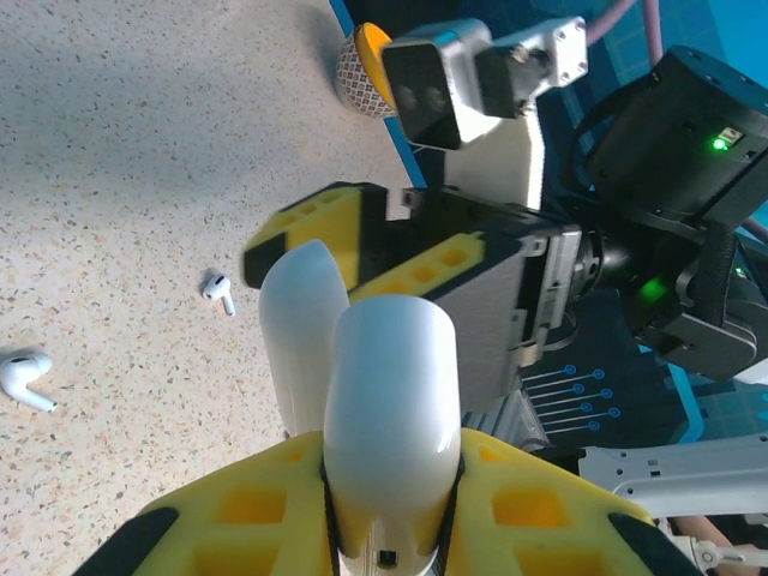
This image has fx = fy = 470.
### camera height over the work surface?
The camera is at 0.287 m.

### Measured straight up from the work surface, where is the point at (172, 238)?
Its height is 0.000 m.

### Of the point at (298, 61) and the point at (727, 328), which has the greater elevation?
It's the point at (727, 328).

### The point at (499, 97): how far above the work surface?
It's 0.253 m up.

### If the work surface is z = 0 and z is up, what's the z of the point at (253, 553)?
It's 0.236 m up.

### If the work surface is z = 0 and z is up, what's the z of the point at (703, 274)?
It's 0.294 m up.

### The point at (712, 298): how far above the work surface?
It's 0.294 m up.

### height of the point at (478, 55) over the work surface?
It's 0.252 m up.

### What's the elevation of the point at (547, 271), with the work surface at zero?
It's 0.250 m up.

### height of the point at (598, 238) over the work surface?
It's 0.259 m up.

